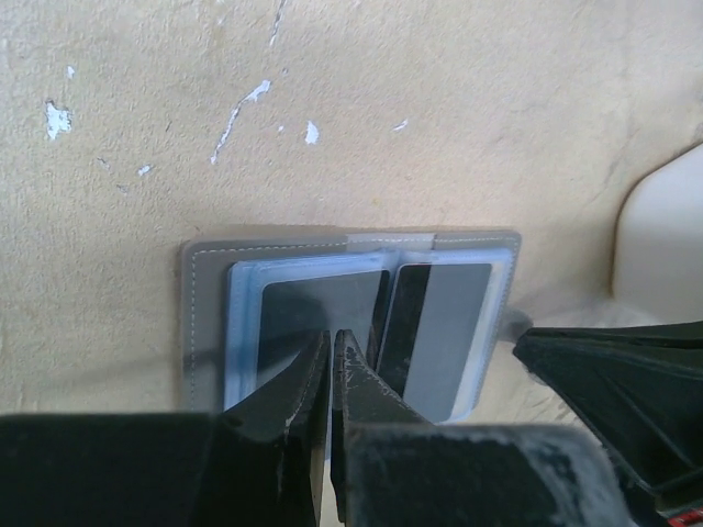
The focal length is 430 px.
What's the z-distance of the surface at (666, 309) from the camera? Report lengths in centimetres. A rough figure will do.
~25 centimeters
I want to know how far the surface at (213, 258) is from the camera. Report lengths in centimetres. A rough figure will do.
~14 centimeters
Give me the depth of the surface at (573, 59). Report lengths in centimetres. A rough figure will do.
~20 centimeters
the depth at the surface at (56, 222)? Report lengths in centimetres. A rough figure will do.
~11 centimeters
